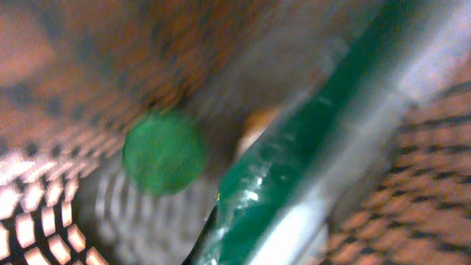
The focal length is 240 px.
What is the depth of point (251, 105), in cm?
29.2
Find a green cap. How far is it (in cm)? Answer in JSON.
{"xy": [164, 148], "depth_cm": 19.4}
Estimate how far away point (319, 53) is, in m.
0.30
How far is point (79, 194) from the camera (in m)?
0.25
